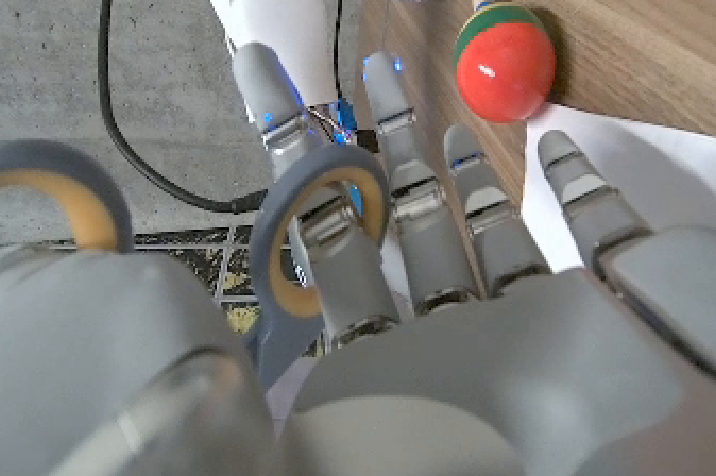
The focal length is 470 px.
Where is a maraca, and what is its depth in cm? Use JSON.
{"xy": [504, 47], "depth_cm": 24.7}
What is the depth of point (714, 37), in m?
0.17
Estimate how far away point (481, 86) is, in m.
0.25
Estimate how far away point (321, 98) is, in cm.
37.7
